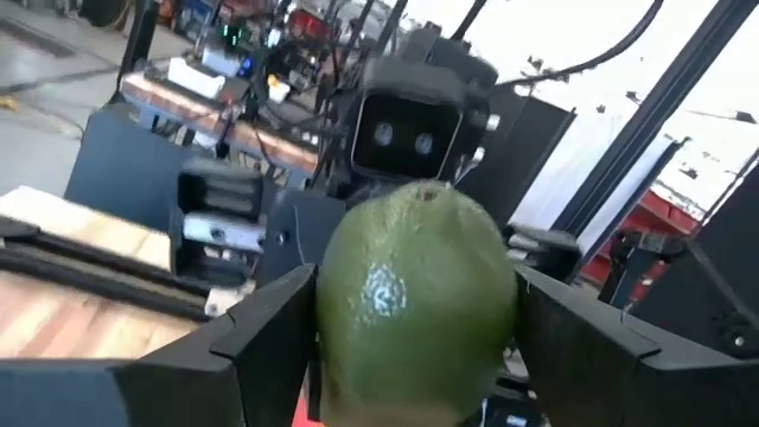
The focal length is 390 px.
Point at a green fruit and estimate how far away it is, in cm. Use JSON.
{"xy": [418, 285], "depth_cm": 7.9}
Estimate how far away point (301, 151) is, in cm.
156.3
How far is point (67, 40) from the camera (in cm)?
384.5
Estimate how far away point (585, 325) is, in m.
0.07
